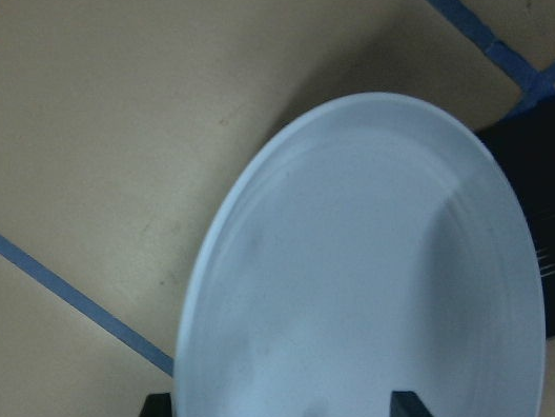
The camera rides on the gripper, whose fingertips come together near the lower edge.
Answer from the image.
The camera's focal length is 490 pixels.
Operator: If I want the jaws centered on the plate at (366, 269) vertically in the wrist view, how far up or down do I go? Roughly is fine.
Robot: Up 4 centimeters
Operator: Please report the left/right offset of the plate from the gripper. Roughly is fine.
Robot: Right 4 centimeters
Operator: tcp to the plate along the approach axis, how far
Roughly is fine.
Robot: About 7 centimeters
